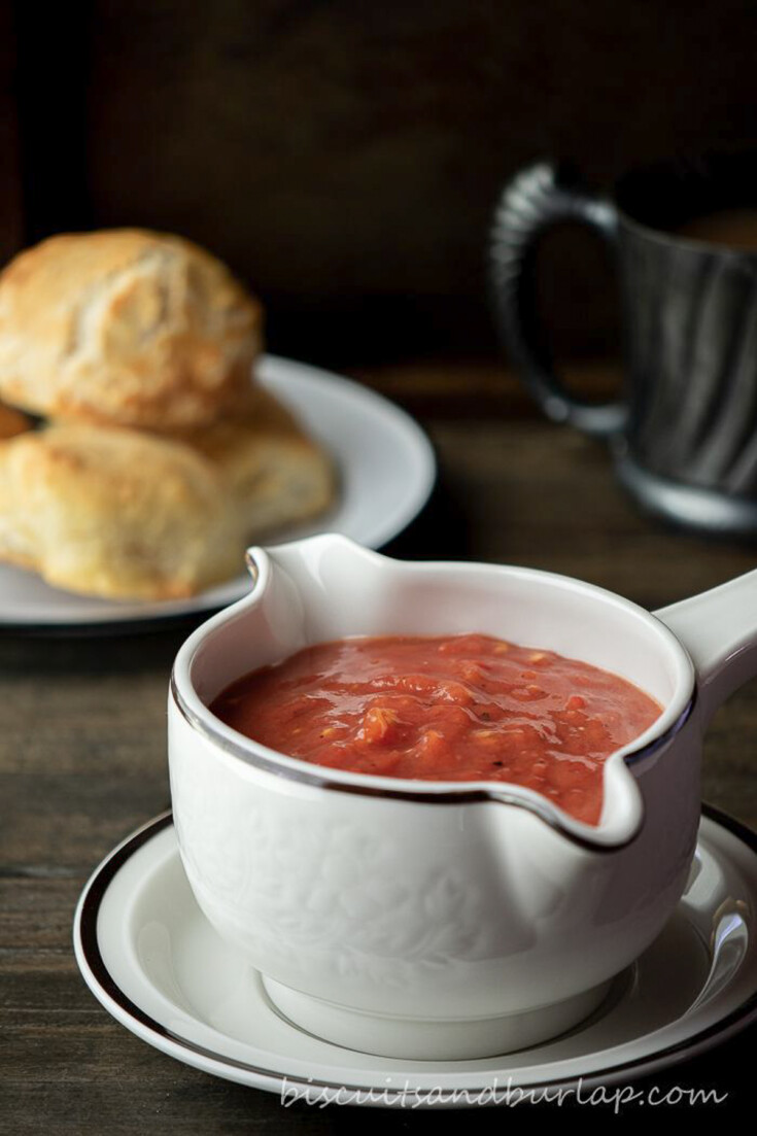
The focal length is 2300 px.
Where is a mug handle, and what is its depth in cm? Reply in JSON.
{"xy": [516, 285], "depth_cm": 72.7}
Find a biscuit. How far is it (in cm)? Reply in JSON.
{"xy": [267, 465], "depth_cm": 69.6}
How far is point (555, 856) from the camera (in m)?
0.413
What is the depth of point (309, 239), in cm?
82.7
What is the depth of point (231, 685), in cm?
46.7
